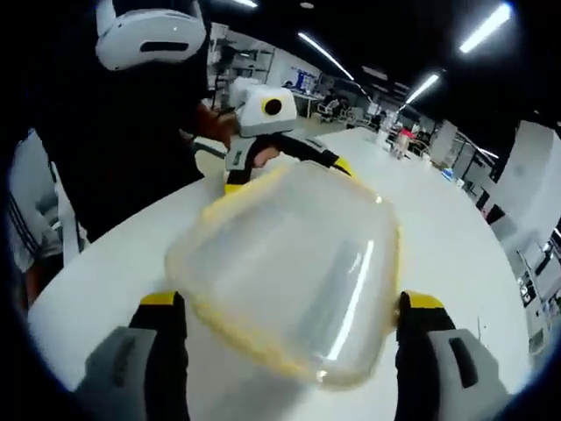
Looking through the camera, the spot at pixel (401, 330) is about 66 mm away.
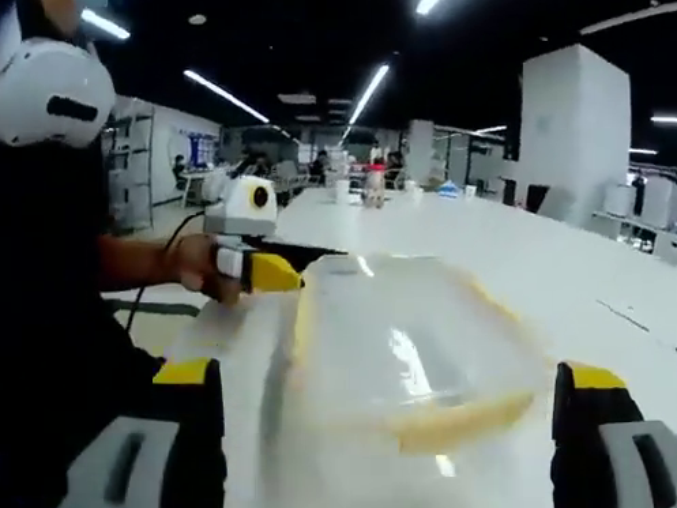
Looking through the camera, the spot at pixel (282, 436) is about 157 mm away.
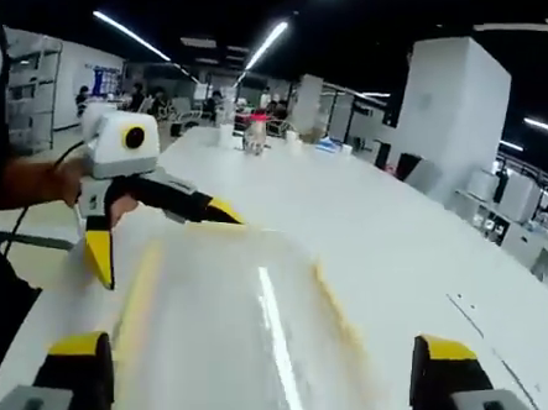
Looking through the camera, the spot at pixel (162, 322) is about 210 mm away.
